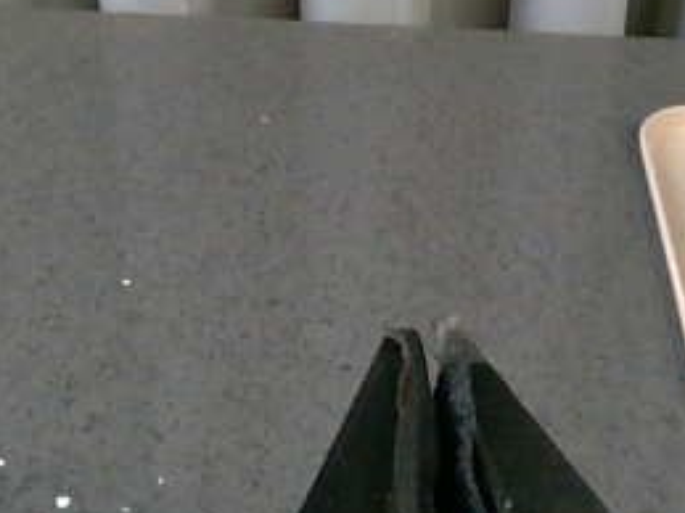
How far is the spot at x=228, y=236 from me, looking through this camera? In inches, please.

19.0 inches

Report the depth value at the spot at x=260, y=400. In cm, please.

40.4 centimetres

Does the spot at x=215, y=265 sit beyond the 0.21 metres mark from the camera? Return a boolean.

true

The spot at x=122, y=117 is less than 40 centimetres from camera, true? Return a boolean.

false

